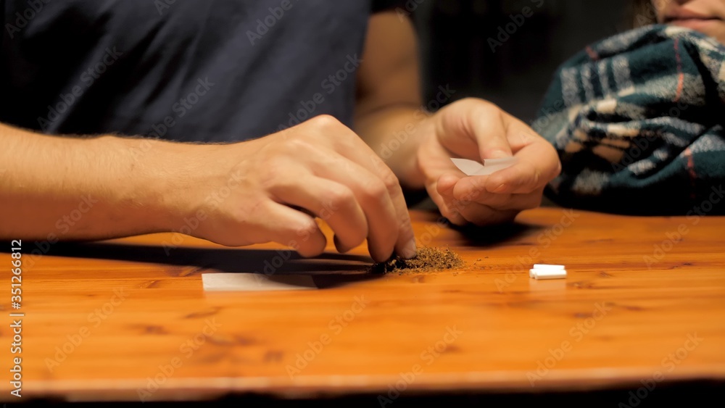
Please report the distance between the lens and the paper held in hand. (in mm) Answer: 694 mm
